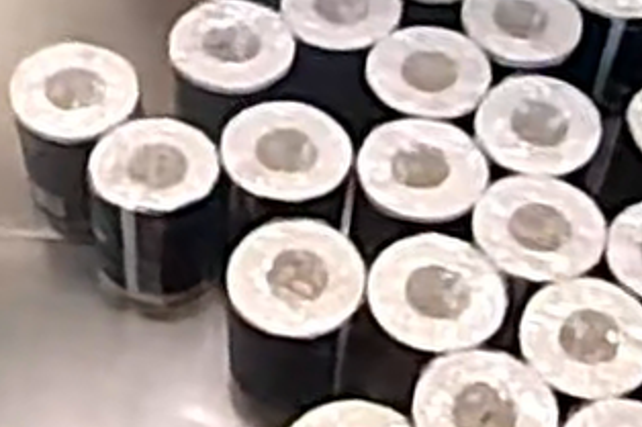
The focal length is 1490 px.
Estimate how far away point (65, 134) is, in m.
1.113
